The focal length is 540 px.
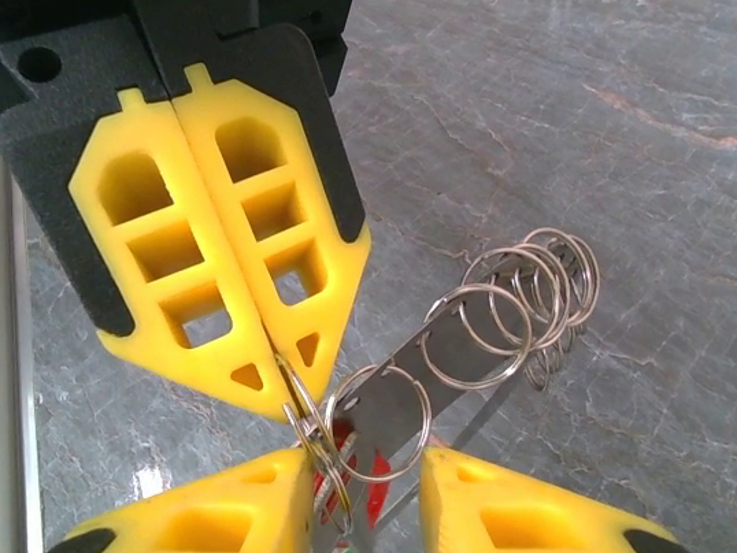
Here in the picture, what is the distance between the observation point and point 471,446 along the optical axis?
0.24 metres

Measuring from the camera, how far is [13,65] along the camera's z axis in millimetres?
85

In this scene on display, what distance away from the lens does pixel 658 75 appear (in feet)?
1.19

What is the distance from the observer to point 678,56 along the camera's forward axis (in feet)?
1.22

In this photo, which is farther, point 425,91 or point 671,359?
point 425,91

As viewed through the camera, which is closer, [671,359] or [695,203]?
[671,359]

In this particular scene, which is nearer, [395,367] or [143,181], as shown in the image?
[143,181]

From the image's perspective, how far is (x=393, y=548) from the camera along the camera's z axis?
0.22 metres

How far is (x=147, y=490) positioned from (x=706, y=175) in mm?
343

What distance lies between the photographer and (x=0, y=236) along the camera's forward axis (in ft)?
1.16

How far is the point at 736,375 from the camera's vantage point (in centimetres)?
24.1

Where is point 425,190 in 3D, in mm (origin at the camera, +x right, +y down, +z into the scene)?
(35, -53, 330)

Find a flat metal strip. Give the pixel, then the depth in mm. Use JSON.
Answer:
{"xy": [407, 389], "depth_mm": 125}

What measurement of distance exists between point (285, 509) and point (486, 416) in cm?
19.1

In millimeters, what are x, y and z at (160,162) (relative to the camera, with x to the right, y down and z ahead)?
(-34, -19, 88)

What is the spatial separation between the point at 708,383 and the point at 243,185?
0.24m

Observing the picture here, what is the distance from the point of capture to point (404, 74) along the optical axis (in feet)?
1.31

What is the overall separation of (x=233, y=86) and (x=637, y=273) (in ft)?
0.82
